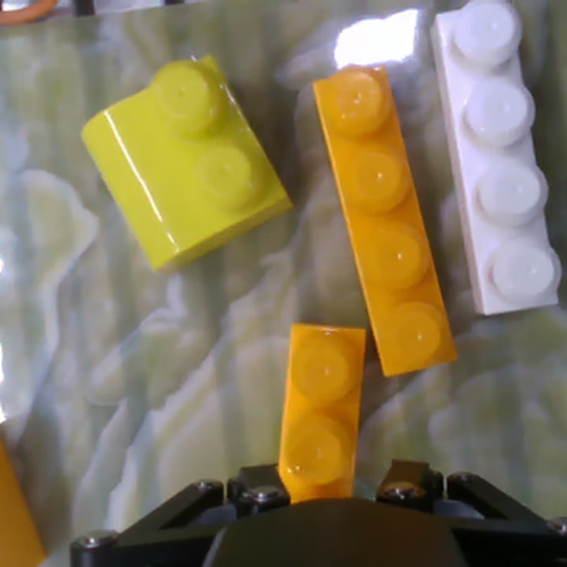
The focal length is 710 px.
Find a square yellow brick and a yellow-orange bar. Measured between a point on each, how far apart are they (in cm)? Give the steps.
Square yellow brick: at (172, 142), depth ≈ 27.4 cm
Yellow-orange bar: at (353, 96), depth ≈ 27.8 cm
Gap in the image plane ≈ 7.2 cm
Depth gap = 27.8 - 27.4 = 0.4 cm
Total distance = √(gap in the image plane² + depth gap²) = √(7.2² + 0.4²) = 7.2 cm
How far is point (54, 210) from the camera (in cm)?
31.5
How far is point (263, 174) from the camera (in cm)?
27.2
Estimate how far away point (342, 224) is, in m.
0.315
